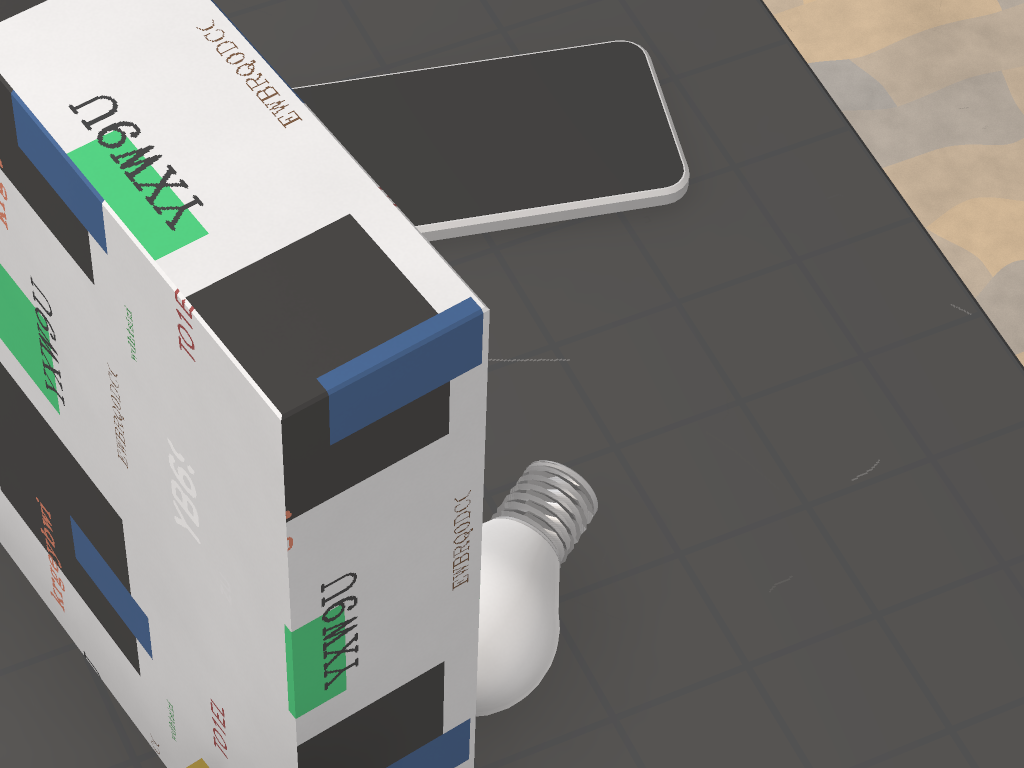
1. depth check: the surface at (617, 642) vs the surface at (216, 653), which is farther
surface at (617, 642)
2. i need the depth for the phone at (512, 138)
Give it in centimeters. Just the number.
109.3
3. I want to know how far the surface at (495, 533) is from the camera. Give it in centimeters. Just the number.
94.8
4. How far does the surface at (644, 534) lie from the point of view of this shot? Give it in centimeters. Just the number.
100.4
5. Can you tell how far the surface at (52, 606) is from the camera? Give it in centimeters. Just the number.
97.5
